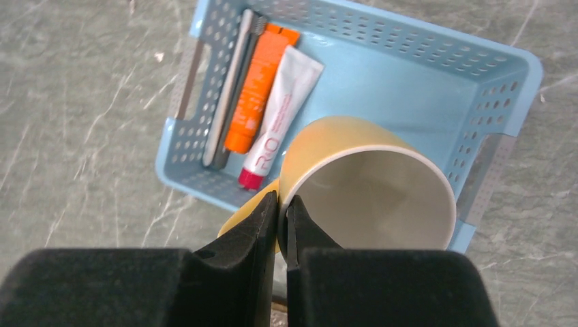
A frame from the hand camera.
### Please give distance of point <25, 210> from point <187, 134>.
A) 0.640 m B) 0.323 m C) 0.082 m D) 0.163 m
B

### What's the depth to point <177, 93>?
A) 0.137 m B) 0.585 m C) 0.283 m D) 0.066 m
C

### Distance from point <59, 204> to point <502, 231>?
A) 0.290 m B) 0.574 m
B

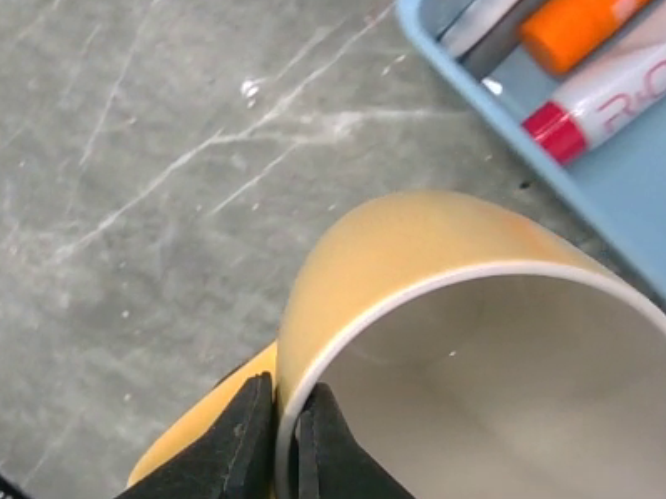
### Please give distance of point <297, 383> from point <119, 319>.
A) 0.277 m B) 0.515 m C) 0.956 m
A

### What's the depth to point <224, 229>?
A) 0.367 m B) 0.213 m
A

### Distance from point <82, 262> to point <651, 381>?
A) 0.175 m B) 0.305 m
B

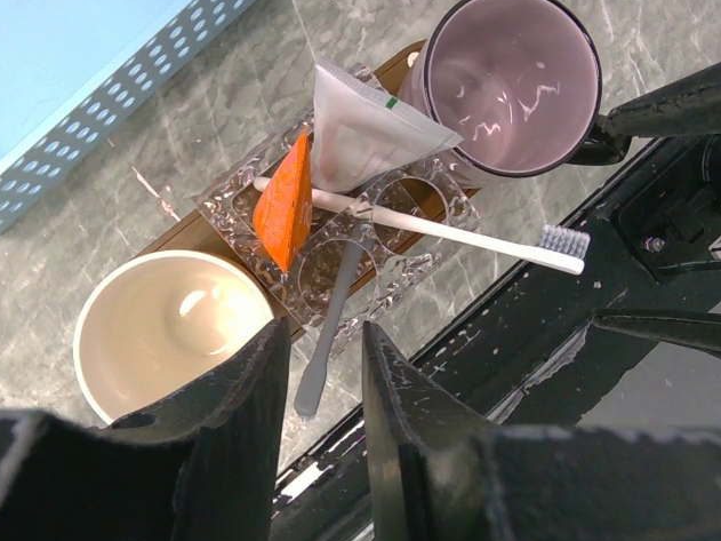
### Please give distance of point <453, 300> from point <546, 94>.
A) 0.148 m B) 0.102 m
A

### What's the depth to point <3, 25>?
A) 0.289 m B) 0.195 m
A

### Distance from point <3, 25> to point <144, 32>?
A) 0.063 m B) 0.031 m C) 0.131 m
C

